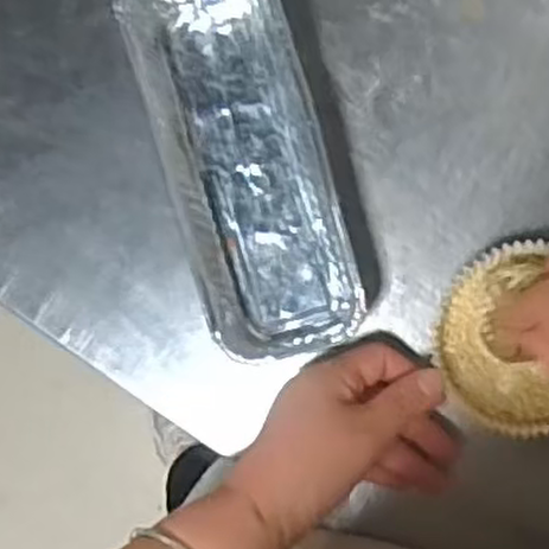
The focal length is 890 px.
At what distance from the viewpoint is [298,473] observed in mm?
396

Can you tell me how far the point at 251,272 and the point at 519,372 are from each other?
15.5 centimetres

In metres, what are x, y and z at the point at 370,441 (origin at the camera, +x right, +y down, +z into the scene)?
(0.046, 0.080, 0.419)

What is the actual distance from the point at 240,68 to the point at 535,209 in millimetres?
176

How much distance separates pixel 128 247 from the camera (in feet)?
1.662

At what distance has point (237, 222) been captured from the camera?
19.45 inches

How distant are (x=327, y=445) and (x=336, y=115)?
0.186 meters

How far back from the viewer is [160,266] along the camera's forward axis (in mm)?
506

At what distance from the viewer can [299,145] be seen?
494 mm

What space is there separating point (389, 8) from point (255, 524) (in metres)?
0.282

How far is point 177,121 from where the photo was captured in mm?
495

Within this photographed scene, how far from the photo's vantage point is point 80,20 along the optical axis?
20.11 inches

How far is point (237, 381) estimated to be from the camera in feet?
1.605

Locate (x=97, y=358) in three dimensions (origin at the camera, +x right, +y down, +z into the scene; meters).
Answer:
(-0.098, 0.048, 0.502)

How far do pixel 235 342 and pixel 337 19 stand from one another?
180mm

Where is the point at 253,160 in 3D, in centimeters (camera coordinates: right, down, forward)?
(-1.1, -6.0, 49.4)

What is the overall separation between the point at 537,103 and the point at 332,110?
0.110 metres

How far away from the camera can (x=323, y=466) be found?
15.80 inches
